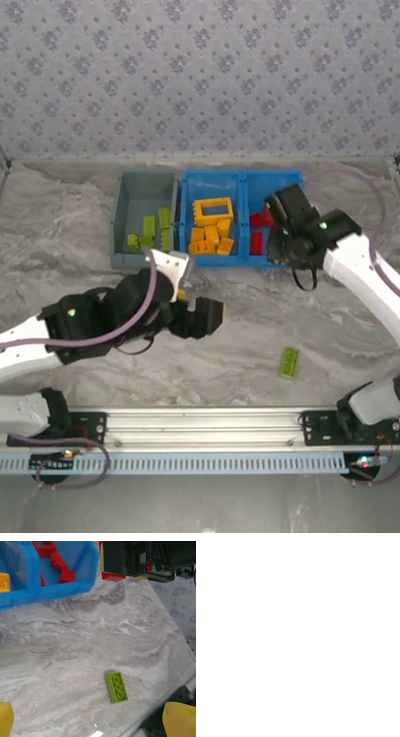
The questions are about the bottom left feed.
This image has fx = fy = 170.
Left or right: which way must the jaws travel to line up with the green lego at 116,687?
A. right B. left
A. right
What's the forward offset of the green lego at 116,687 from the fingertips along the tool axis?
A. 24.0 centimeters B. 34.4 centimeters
A. 24.0 centimeters
